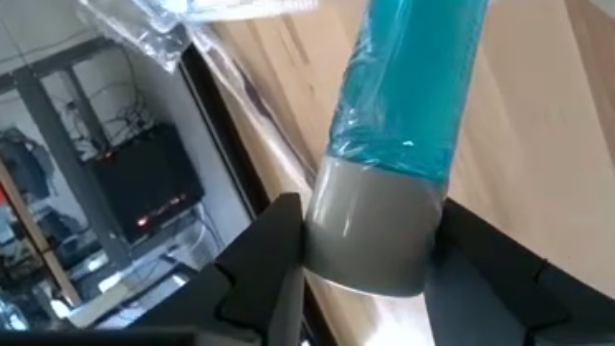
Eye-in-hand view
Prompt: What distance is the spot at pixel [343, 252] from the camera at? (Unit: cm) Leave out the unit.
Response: 8.8

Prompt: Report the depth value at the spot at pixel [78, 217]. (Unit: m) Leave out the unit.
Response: 2.804

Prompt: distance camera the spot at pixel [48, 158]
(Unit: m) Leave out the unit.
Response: 2.709

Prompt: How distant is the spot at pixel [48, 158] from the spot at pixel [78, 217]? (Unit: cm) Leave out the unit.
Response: 34.3

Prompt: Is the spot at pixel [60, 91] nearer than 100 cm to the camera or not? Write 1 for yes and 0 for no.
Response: 0

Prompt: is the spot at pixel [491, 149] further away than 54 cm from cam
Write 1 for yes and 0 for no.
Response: 0

